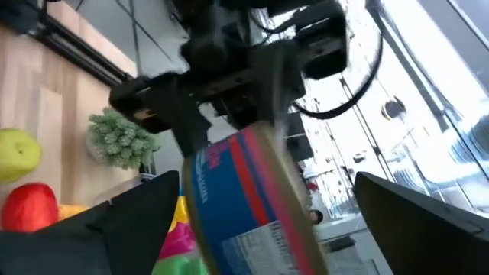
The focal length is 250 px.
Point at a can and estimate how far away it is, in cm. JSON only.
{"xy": [245, 191], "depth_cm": 9.9}
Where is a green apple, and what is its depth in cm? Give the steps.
Location: (21, 152)
Edges: (21, 130), (21, 178)
Size in pixels = 178 - 130 = 48 px
True size ≈ 6.7 cm
Distance from the camera = focal length × true size / size in pixels = 250 × 6.7 / 48 = 34.9 cm
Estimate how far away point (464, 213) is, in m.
0.068
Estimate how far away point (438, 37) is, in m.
2.644
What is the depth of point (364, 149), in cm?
387.3
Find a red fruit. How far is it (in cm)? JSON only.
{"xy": [29, 209], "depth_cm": 33.5}
